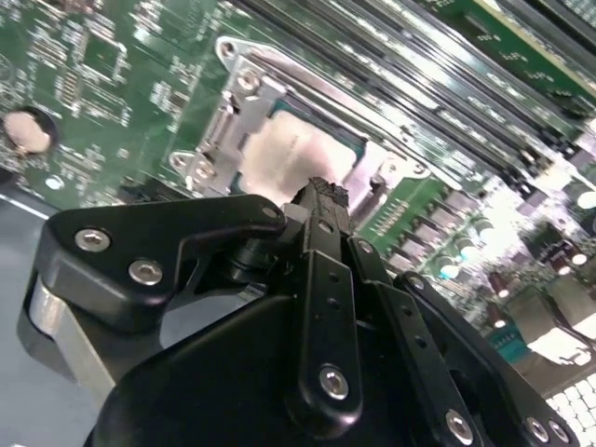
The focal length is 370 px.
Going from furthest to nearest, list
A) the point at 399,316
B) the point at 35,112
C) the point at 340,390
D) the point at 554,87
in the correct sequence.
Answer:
the point at 35,112
the point at 554,87
the point at 399,316
the point at 340,390

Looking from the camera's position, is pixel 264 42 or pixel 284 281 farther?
pixel 264 42

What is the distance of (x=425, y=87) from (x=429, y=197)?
0.050m

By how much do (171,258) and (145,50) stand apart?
111 millimetres

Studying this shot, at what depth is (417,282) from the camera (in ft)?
0.388

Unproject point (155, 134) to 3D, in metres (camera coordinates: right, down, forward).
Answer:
(-0.063, -0.039, 0.167)

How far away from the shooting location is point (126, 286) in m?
0.065

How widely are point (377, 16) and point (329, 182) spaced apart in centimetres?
6.6

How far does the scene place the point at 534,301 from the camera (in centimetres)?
18.5

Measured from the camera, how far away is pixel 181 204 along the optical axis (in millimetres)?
93

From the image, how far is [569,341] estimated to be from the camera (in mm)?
169

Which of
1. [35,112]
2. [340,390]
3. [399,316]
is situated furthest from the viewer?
[35,112]

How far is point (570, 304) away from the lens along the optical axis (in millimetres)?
173

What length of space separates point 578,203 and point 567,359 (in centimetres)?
7.8

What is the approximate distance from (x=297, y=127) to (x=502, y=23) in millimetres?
77

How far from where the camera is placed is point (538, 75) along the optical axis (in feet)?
0.402

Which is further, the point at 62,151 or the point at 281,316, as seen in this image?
the point at 62,151

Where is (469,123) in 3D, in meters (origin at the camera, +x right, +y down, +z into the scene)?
(0.070, -0.040, 0.148)

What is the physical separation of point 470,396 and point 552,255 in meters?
0.108

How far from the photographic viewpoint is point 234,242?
0.101 m

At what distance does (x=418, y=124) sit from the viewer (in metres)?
0.151

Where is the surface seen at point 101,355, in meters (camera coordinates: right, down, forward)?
(-0.033, 0.023, 0.062)

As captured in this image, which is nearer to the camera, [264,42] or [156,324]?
[156,324]
